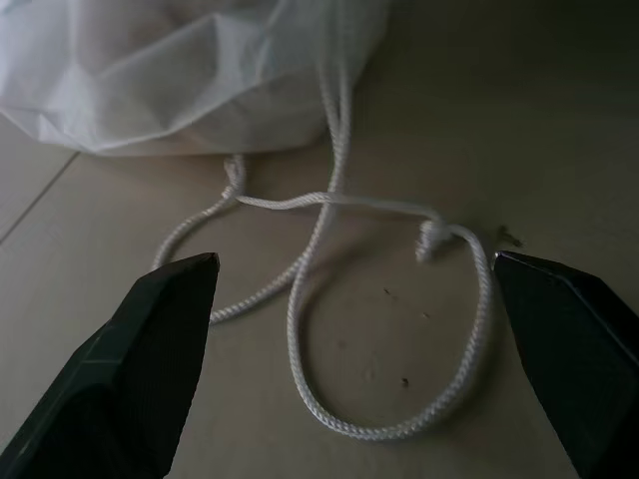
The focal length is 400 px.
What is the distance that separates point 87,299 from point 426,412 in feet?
0.519

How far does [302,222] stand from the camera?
0.540ft

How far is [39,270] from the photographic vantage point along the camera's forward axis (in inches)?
8.10

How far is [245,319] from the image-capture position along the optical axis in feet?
0.487

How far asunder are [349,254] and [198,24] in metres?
0.108

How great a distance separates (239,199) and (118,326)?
126mm

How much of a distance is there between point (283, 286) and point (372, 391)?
5.2cm

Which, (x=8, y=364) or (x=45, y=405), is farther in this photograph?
(x=8, y=364)

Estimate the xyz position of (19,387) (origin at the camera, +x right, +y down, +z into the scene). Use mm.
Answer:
(-129, 63, 165)

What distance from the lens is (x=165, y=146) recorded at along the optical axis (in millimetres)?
186

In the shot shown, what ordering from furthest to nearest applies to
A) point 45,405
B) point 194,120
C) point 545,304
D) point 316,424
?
point 194,120, point 316,424, point 545,304, point 45,405

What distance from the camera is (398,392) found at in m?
0.118

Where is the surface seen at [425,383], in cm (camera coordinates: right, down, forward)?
(3.1, 4.2, 11.7)

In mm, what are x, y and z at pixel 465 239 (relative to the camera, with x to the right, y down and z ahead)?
(49, -1, 135)

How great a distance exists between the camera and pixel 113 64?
164 mm

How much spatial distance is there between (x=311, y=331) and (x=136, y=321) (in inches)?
3.20

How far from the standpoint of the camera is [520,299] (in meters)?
0.088

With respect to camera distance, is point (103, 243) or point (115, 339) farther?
point (103, 243)

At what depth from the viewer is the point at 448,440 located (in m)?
0.106

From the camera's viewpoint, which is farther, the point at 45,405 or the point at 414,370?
the point at 414,370

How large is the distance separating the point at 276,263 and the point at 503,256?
8.7cm

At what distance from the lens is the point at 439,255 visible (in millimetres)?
136

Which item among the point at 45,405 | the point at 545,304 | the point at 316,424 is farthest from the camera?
the point at 316,424
